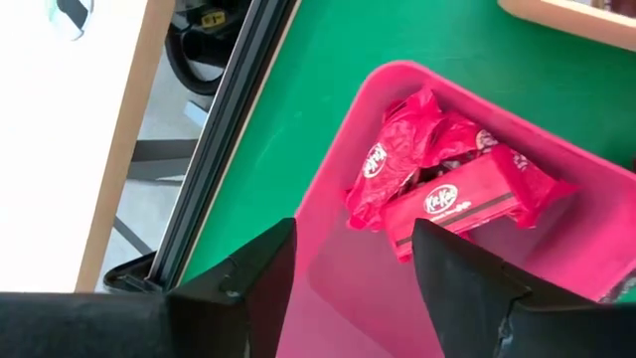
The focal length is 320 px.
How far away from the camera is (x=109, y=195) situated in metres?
0.338

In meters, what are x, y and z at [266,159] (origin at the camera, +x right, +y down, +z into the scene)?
(-0.043, -0.018, 0.260)

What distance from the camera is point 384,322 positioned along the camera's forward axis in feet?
0.766

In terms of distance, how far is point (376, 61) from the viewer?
0.693 ft

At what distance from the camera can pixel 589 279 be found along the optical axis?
0.430ft

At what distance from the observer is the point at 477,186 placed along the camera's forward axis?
0.167 meters

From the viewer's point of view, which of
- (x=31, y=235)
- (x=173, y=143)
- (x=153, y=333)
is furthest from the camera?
(x=173, y=143)

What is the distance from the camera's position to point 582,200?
168 mm

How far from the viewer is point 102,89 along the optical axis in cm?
30.2

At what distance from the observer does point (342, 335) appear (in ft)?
0.799

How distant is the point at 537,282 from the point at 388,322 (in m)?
0.187

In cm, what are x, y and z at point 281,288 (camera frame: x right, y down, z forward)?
(-1.0, 2.7, 8.1)

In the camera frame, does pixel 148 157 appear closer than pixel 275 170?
No

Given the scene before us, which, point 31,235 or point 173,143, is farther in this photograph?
point 173,143

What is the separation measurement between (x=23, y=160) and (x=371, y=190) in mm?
441

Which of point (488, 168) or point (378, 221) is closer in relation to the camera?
point (488, 168)

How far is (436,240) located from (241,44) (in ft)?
0.683

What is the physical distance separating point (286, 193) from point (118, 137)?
18.5cm

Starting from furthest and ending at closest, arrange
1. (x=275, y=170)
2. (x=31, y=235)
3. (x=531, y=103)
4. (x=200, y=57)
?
(x=200, y=57)
(x=31, y=235)
(x=275, y=170)
(x=531, y=103)

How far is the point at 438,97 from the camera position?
0.171 m

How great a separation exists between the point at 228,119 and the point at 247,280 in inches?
8.16

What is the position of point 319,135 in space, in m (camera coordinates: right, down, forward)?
(-0.001, -0.034, 0.237)

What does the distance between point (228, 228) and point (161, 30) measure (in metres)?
0.185
